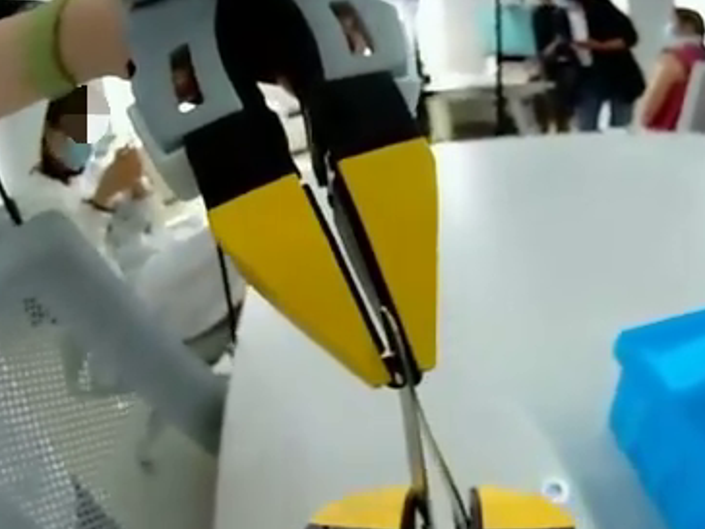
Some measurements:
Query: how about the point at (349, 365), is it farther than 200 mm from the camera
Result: no
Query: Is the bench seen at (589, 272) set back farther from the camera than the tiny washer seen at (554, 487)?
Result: yes
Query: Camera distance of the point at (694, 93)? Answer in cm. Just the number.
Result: 96.3
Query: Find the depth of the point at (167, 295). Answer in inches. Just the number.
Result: 33.1
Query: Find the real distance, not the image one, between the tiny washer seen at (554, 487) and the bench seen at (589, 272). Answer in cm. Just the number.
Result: 19.9
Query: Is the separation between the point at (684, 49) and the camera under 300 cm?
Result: yes
